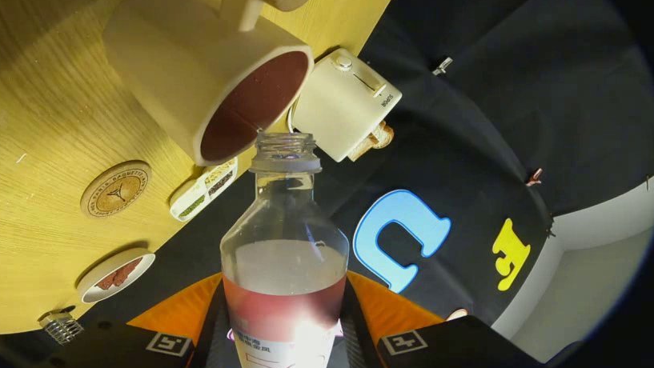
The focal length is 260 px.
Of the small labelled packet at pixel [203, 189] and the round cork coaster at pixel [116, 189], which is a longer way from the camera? small labelled packet
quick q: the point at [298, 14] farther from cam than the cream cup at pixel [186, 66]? yes
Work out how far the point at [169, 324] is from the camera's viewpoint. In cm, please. 7.6
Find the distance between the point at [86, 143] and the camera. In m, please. 0.132
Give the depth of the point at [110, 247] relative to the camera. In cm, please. 26.0
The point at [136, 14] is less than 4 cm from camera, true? no
